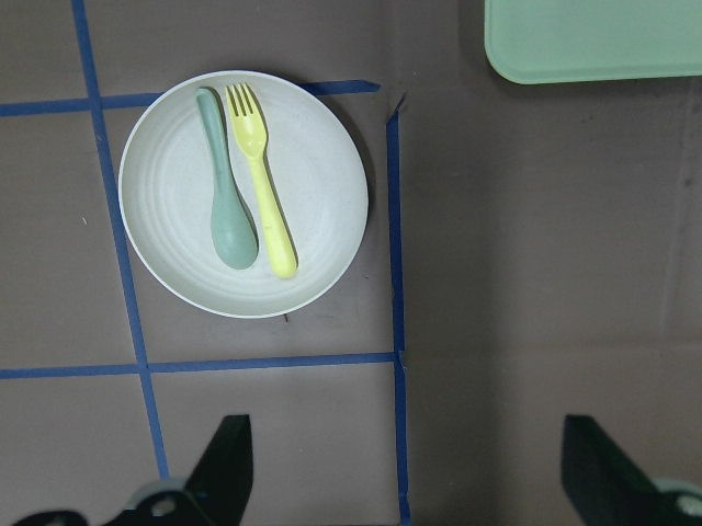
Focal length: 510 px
(1) From this vantage point, how far off is point (78, 352), in m? Round it.
Solution: 0.48 metres
(2) Point (485, 328) or point (615, 447), farther from camera?
Solution: Point (485, 328)
(3) How far is point (467, 384) to point (213, 198), in m? Round it.
Solution: 0.29 metres
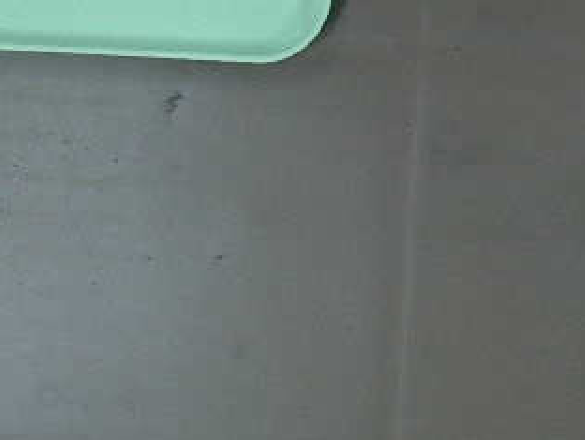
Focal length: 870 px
(4) From this vantage point, how far off is point (43, 276), in m? Round it.
Solution: 0.46 metres
(5) How far is point (387, 34) to point (458, 306), in m? Round it.
Solution: 0.14 metres
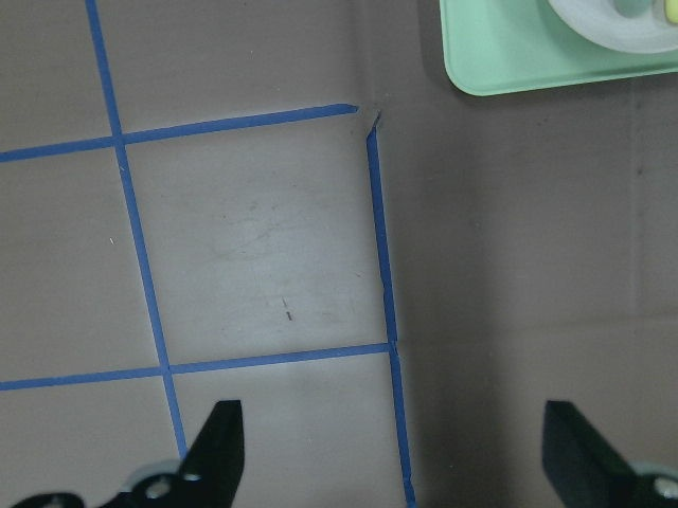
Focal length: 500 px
(6) From this vantage point, how far off is point (299, 71), in m? Round it.
Solution: 0.46 metres
(7) How far is point (355, 312) to point (522, 188), in m? Round it.
Solution: 0.20 metres
